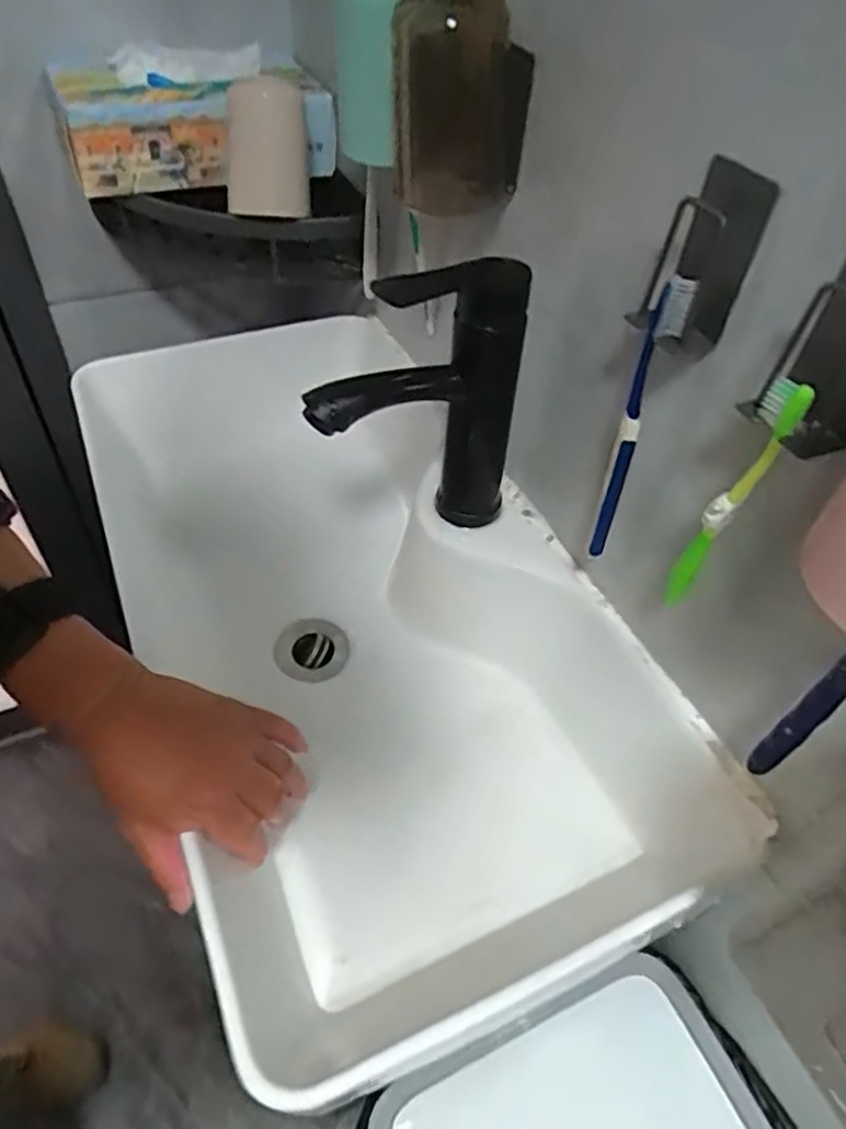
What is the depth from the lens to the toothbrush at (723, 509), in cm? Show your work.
Edges: (800, 384), (663, 601)
Real size across the line of sight ≈ 12.0 cm
Size in pixels = √((800 − 663)² + (601 − 384)²) = 257 px
Focal length ≈ 710 px
Depth = focal length × real size / size in pixels = 710 × 12.0 / 257 = 33.2 cm
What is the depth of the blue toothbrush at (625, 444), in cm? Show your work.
Edges: (689, 277), (588, 557)
Real size across the line of sight ≈ 16.1 cm
Size in pixels = √((689 − 588)² + (557 − 277)²) = 298 px
Depth = focal length × real size / size in pixels = 710 × 16.1 / 298 = 38.4 cm
